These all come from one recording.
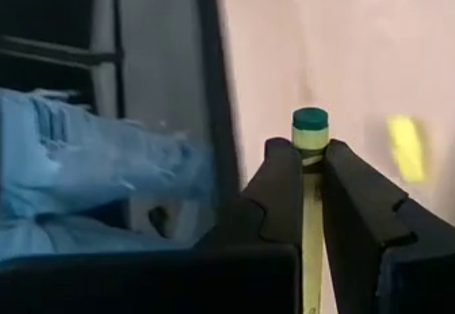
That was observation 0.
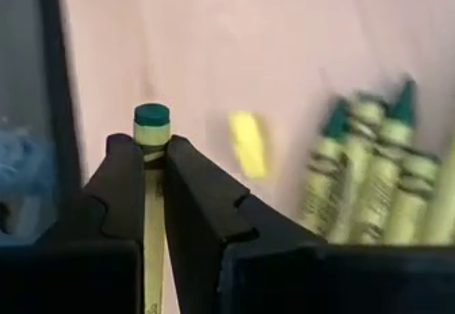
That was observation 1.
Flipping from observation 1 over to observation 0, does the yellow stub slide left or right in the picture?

right

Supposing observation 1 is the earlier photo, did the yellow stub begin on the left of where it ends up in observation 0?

yes

